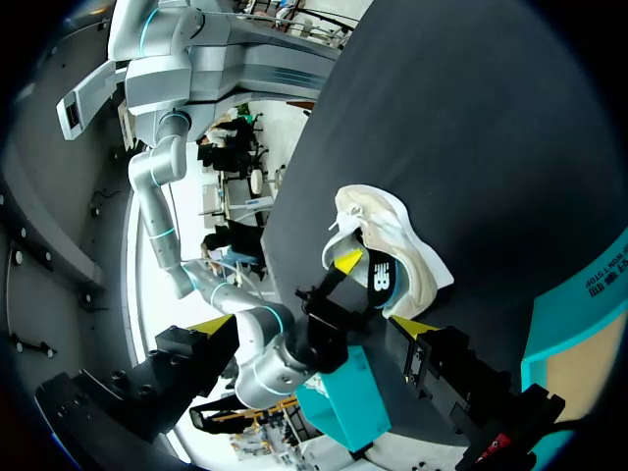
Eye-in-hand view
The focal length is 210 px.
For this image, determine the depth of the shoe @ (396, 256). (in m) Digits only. 0.271
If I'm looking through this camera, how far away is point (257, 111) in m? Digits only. 3.626
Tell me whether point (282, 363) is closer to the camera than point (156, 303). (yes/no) yes
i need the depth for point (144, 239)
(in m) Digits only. 2.719
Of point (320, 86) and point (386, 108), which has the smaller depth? point (386, 108)
